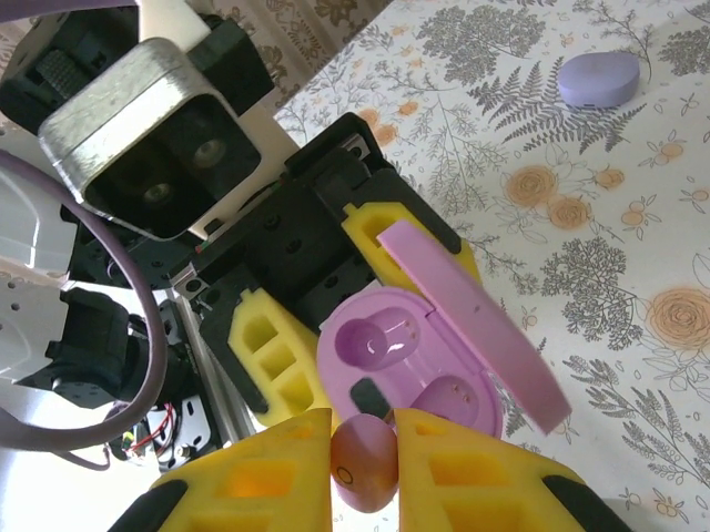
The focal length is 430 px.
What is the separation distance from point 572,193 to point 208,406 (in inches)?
15.07

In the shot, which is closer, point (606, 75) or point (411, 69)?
point (606, 75)

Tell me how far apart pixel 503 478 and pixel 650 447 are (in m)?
0.25

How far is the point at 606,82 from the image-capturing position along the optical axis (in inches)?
13.24

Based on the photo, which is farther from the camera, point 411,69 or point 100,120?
point 411,69

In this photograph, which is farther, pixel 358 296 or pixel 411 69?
pixel 411 69

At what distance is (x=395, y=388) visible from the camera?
0.12m

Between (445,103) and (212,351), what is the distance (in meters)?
0.39

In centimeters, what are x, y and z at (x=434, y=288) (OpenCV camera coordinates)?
(1.5, 0.5, 8.8)

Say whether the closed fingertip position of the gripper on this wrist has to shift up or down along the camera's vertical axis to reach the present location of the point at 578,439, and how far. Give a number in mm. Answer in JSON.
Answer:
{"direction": "down", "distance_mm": 73}

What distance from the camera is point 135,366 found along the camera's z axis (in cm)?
40.1

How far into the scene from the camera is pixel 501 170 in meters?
0.38

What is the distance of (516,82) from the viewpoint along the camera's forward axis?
1.351 feet

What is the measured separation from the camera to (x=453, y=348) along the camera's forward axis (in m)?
0.12

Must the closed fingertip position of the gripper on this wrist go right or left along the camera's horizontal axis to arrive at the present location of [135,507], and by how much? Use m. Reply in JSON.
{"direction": "left", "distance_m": 0.031}

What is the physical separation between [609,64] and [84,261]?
397 millimetres

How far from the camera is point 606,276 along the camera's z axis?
0.30m

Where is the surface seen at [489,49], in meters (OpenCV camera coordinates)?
(0.137, -0.226, 0.448)

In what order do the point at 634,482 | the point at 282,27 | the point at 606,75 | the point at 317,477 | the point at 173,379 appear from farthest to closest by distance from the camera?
the point at 282,27 → the point at 173,379 → the point at 606,75 → the point at 634,482 → the point at 317,477

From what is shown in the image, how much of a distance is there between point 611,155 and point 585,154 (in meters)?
0.02

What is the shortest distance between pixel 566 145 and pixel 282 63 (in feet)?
1.46

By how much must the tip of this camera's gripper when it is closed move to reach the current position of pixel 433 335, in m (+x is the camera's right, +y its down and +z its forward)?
(0.019, -0.016, 0.026)

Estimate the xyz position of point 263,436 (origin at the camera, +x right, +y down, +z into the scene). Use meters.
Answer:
(-0.017, 0.031, 0.078)

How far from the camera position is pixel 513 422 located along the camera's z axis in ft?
0.95

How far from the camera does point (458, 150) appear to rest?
41.2 centimetres

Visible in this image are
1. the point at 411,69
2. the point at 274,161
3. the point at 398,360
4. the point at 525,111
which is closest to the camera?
the point at 398,360

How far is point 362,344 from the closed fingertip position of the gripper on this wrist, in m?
0.04
